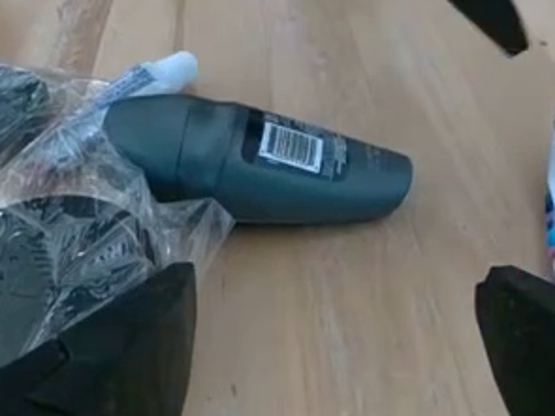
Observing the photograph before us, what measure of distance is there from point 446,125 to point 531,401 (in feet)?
0.63

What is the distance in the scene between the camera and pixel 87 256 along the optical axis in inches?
7.11

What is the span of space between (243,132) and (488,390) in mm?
113

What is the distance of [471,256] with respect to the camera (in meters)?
0.21

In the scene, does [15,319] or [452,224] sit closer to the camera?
[15,319]

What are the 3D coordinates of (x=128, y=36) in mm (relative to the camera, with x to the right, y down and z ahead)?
(-84, -97, 341)

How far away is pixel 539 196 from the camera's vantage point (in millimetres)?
233

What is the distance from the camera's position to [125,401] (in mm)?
72

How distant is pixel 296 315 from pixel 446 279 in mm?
53

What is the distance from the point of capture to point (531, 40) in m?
0.31

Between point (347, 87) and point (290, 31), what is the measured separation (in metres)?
0.06

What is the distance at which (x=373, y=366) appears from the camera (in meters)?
0.19

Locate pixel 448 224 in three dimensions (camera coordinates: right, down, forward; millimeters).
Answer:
(63, 6, 226)

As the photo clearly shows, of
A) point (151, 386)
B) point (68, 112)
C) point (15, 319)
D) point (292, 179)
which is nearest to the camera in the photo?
point (151, 386)

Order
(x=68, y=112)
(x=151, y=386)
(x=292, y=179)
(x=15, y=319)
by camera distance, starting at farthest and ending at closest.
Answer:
(x=68, y=112) → (x=292, y=179) → (x=15, y=319) → (x=151, y=386)

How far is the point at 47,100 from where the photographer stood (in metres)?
0.28

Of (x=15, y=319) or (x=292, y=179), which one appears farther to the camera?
(x=292, y=179)

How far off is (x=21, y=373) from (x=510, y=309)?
6.9 cm

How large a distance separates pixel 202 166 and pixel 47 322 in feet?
0.23

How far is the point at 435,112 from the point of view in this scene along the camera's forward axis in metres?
0.28

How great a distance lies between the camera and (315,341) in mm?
194

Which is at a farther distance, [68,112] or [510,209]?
[68,112]

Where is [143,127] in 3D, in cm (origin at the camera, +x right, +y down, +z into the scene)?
(-4.7, -2.8, 21.3)
